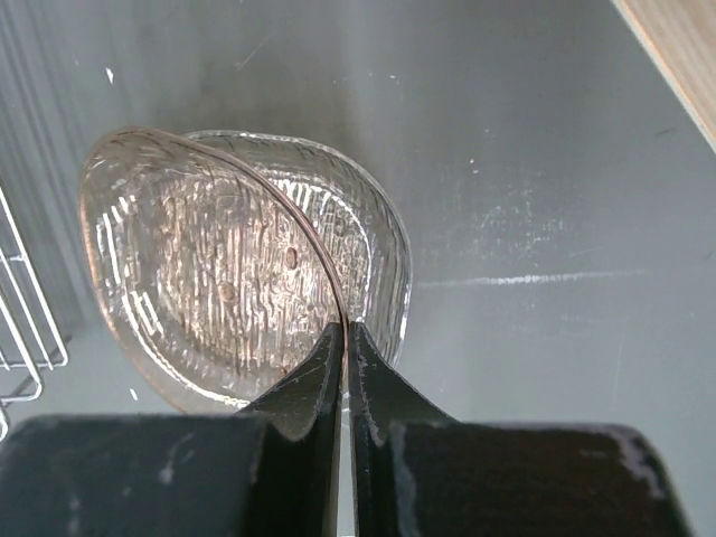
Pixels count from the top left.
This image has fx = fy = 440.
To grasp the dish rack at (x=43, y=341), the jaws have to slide left.
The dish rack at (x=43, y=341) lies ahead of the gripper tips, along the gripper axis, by 5.9 cm.
